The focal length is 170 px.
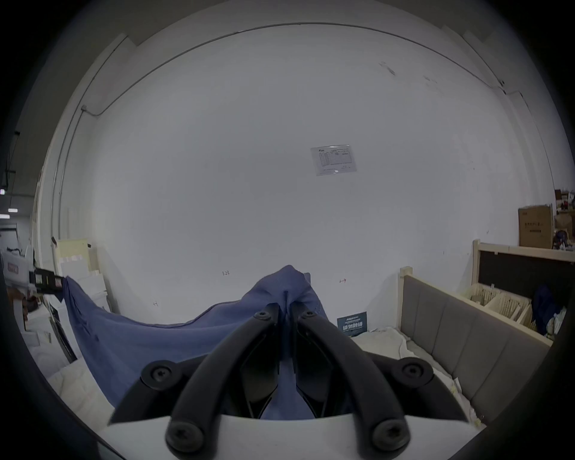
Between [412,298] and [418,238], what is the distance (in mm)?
372

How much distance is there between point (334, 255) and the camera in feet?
2.73

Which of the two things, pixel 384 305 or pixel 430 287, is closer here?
pixel 430 287

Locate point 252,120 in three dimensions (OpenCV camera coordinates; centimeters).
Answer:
(-20.5, -64.1, 84.7)

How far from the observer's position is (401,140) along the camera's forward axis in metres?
0.79

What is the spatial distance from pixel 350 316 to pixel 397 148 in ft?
3.32

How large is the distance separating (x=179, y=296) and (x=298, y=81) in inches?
61.87

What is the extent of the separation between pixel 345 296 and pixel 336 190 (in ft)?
1.83

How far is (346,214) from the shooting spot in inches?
32.61

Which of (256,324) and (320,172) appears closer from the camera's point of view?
(256,324)

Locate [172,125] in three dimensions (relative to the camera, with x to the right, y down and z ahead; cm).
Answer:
(-82.1, -74.8, 87.9)

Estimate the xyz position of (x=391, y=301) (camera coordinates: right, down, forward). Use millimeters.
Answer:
(603, 413, 813)

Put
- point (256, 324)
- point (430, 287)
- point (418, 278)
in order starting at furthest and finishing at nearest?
point (418, 278) → point (430, 287) → point (256, 324)

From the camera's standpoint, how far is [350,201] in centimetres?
82.6

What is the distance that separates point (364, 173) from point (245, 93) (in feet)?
2.96

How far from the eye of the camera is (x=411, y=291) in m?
0.63

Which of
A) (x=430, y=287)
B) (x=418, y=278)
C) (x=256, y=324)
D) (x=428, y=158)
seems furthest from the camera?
(x=428, y=158)

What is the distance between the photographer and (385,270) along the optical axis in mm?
817

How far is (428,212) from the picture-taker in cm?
79.3

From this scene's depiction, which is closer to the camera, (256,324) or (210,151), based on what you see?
(256,324)

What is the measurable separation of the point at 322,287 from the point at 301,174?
59.4 cm

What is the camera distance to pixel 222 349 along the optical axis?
56mm

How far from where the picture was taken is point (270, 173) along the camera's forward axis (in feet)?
2.77
